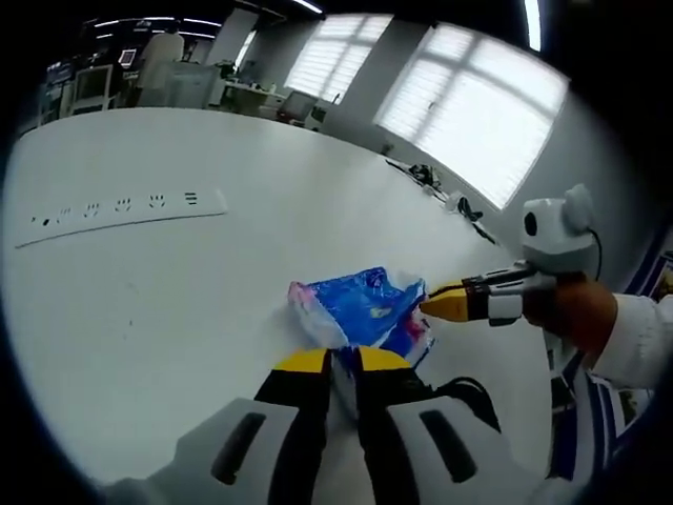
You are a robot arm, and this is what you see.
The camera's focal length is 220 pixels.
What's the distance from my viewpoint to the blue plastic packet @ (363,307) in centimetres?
Approximately 16.4 centimeters.
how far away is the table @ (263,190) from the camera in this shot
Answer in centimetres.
Approximately 28.7 centimeters.
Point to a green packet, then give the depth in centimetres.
Not in this picture.
